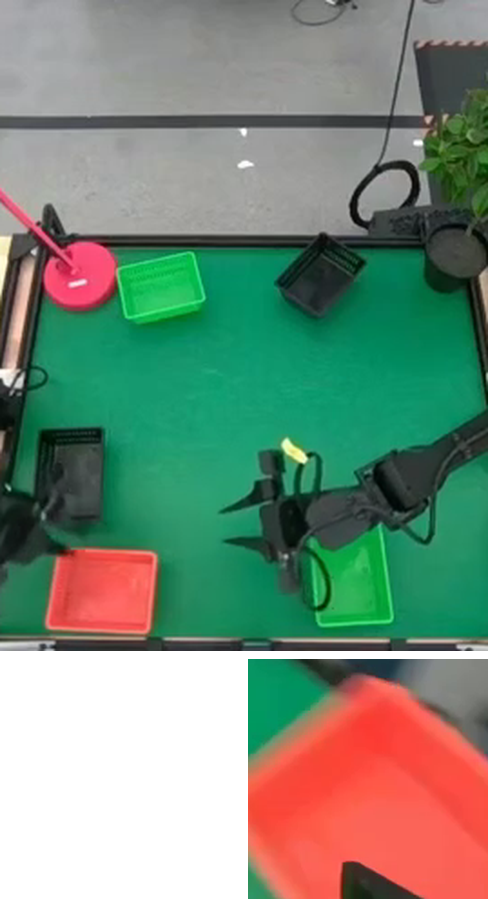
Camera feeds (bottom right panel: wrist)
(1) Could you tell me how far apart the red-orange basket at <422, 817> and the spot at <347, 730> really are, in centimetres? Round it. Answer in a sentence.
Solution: The 3D distance between the red-orange basket at <422, 817> and the spot at <347, 730> comes to 7 cm.
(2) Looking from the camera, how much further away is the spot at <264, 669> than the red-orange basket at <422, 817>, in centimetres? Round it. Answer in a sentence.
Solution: The extra depth of the spot at <264, 669> over the red-orange basket at <422, 817> is 9 cm.
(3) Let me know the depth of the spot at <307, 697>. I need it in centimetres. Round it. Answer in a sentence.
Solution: From the look of it, the spot at <307, 697> is 36 cm from the camera.
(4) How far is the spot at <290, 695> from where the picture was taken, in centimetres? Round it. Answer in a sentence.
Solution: The spot at <290, 695> appears at a camera distance of 36 cm.
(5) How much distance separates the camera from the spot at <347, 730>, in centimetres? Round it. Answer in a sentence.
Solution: The distance between the camera and the spot at <347, 730> comes out to 26 cm.
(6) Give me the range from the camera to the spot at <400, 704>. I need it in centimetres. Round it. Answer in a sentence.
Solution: In camera coordinates, the spot at <400, 704> has a depth of 25 cm.
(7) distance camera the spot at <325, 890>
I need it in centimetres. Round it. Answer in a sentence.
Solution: Measured from the camera, the spot at <325, 890> is 26 cm away.
